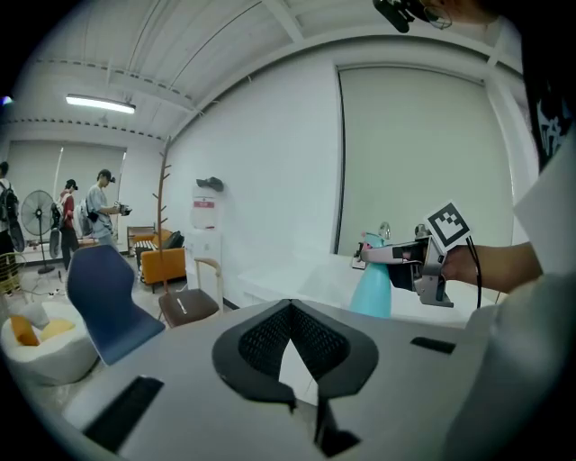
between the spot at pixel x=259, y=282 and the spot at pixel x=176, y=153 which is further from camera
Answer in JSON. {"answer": "spot at pixel x=176, y=153"}
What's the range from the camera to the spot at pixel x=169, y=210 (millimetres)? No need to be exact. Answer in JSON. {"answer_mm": 2324}
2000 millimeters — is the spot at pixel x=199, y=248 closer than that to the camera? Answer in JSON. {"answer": true}
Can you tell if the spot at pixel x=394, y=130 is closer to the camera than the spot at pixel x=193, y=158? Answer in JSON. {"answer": true}
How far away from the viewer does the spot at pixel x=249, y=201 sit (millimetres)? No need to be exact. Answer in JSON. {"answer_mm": 1137}
